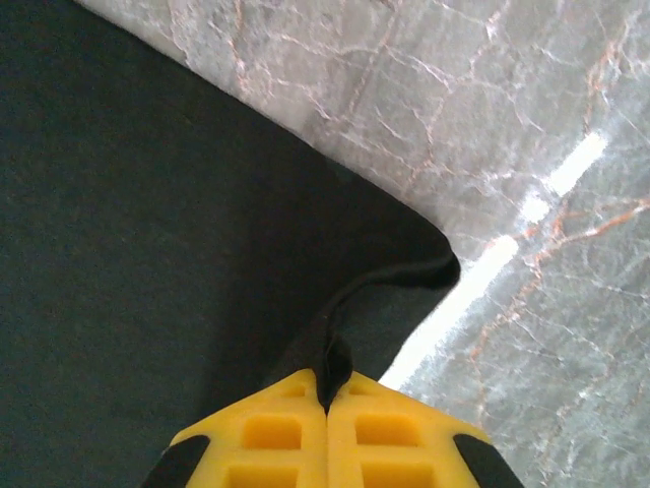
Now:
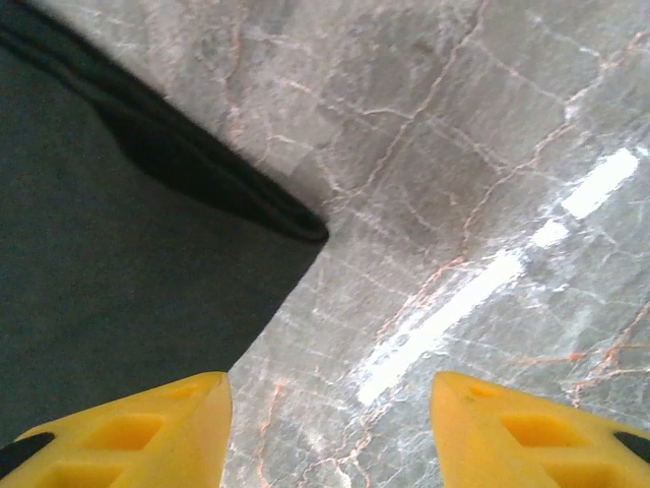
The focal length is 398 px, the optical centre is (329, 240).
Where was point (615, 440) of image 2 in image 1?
on the gripper
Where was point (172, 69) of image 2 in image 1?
[190, 38]
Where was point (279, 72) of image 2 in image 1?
[273, 29]
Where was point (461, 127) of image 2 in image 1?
[414, 54]
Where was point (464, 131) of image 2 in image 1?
[417, 57]
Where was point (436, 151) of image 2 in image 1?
[398, 76]
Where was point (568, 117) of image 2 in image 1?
[490, 35]
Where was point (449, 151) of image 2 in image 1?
[408, 74]
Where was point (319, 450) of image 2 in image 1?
hidden
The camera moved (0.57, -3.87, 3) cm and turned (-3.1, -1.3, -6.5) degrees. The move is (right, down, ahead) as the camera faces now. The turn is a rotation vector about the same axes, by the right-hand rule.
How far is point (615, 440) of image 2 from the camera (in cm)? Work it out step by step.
In image 1: it moves with the camera, so can't triangulate
Estimated depth ≈ 6.1 cm
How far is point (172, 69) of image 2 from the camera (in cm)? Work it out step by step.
In image 1: (190, 38)
Lens distortion: small
Corrected for the turn = (190, 38) rotated by (3.1, 1.3, 6.5) degrees = (221, -3)
Parallax in y = -3 - 69 = -72 px
Pixels from centre = -3 - 240 = -243 px
Depth = (focal length × move down - pixels from centre × move ahead) / parallax = (398 × (-3.87) - (-243) × 3) / (-72) = (-1540.26 - (-729)) / (-72) = -811.26 / (-72) = 11.3 cm
